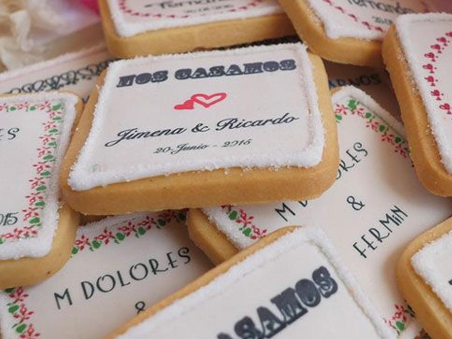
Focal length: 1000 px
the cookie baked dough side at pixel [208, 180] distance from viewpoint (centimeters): 22.5
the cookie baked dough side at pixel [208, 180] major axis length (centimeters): 6.2
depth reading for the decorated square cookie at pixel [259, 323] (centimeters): 21.1
